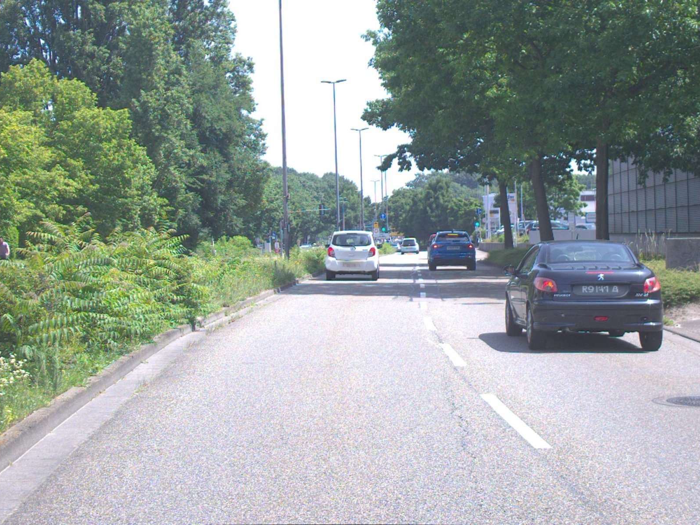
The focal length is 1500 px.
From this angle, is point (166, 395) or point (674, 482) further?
point (166, 395)

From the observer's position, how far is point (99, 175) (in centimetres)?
7555

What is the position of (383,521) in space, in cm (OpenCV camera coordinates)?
(18, 137, 799)

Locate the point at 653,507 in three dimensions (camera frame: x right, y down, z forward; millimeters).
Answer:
(1696, 1362, 8408)

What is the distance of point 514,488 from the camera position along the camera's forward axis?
9.00 m

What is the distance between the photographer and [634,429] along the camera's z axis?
11736mm

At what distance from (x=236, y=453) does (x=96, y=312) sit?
14.1 feet

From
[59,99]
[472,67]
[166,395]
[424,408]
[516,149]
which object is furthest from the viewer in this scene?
[59,99]

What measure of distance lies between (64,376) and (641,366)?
7299 millimetres

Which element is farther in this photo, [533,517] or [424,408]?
[424,408]

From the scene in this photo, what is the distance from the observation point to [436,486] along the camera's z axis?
9.12 m

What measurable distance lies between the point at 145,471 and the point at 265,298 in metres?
22.4

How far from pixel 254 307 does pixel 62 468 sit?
18.9 metres

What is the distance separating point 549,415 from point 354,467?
3074mm

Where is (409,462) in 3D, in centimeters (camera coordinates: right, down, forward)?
(40, 133, 1005)

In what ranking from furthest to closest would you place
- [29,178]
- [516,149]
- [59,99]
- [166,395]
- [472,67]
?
[59,99], [29,178], [516,149], [472,67], [166,395]

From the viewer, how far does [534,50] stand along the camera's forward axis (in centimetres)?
3835

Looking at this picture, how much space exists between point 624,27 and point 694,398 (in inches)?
901

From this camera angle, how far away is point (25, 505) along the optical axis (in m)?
8.43

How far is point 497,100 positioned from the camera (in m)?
48.9

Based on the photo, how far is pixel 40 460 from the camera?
32.9ft

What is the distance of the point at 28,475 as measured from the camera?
943 cm

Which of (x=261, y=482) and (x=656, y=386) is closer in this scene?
(x=261, y=482)
